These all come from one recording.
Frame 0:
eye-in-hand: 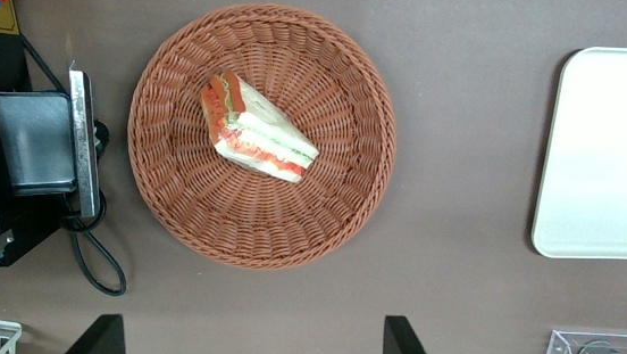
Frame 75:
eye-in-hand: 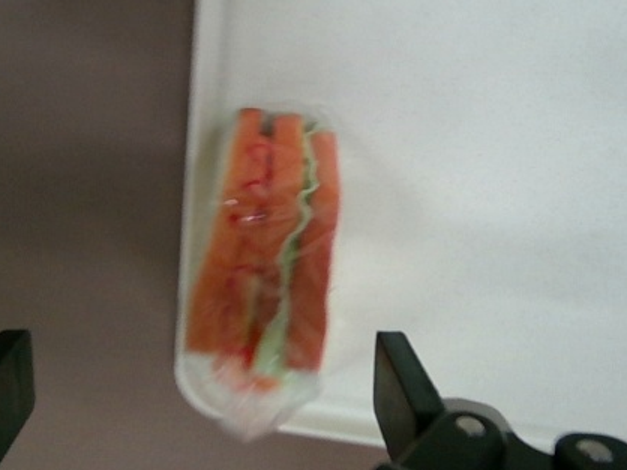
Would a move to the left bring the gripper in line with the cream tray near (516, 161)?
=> no
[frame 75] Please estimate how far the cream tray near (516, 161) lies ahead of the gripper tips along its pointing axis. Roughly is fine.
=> 100 mm
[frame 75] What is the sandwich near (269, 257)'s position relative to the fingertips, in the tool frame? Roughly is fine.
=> right by 18 mm, up by 9 mm, forward by 42 mm
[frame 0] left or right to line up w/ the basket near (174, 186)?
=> left
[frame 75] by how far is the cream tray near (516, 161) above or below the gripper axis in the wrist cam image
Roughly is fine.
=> up by 32 mm
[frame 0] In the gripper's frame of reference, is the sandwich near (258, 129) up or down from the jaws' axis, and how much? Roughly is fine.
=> up by 57 mm
